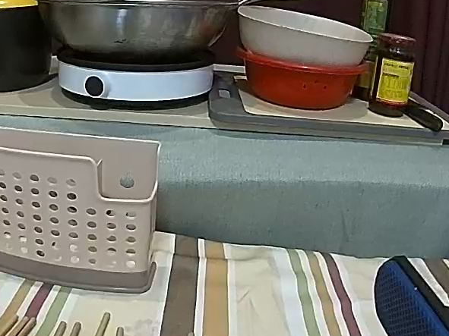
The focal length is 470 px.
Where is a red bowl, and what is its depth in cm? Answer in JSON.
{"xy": [294, 86], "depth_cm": 68.5}
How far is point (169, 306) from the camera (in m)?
0.441
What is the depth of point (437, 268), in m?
0.507
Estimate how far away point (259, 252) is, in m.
0.554
